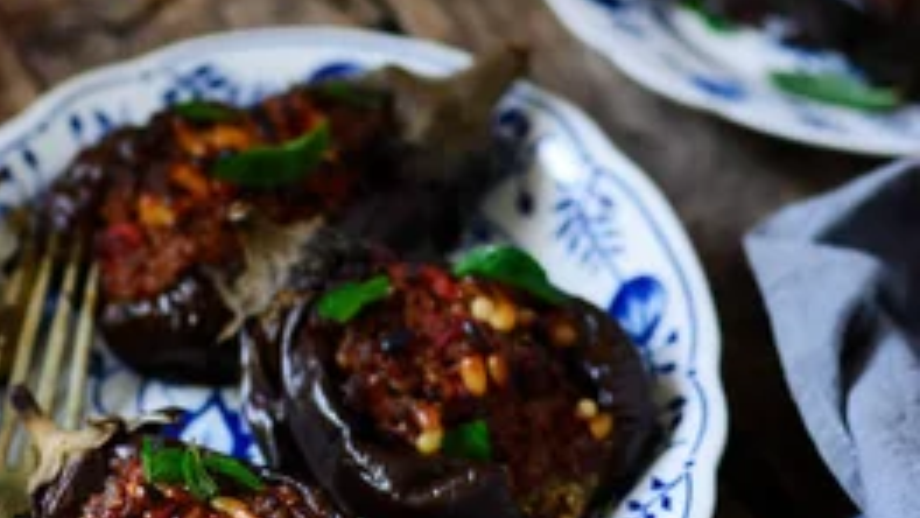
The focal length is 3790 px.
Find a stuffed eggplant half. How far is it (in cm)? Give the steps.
Location: (267, 197)
Edge pixels: (99, 274), (519, 71)
Size in pixels = √((519 − 99)² + (274 − 71)²) = 466 px
Actual size ≈ 13.3 cm
Distance from the camera = focal length × actual size ÷ size in pixels = 3790 × 13.3 ÷ 466 = 108.2 cm
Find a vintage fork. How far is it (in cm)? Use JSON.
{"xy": [1, 488], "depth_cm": 101.5}
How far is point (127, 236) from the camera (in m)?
1.069
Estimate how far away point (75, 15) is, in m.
1.230
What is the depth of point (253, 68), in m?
1.139
